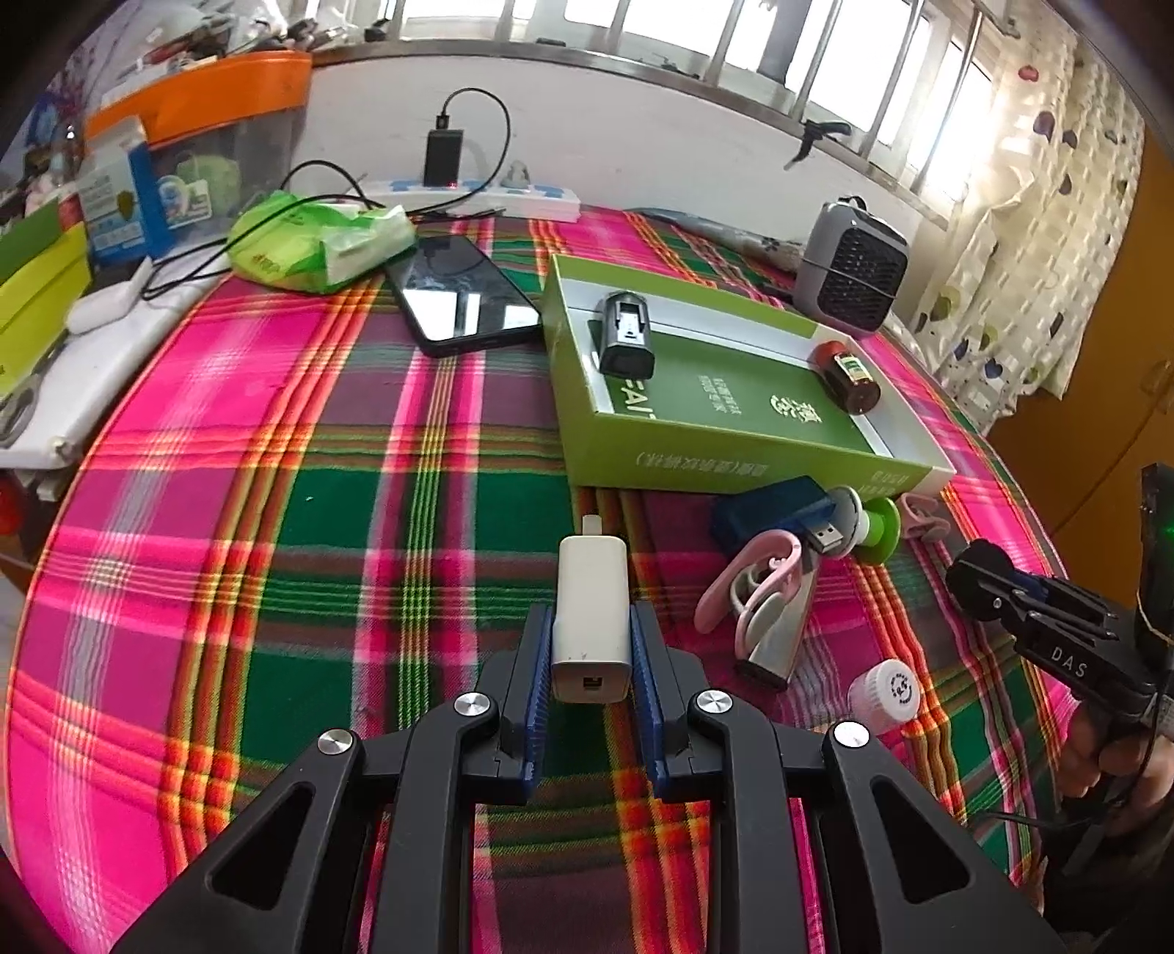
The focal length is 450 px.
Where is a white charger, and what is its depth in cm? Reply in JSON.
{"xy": [593, 641], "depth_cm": 10.1}
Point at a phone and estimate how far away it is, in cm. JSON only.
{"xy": [458, 303], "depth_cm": 24.4}
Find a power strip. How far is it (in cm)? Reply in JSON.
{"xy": [552, 203], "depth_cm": 40.5}
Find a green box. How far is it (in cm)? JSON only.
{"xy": [731, 412], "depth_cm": 23.0}
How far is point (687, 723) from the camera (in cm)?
7.3
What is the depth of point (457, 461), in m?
0.178
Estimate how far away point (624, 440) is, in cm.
15.3
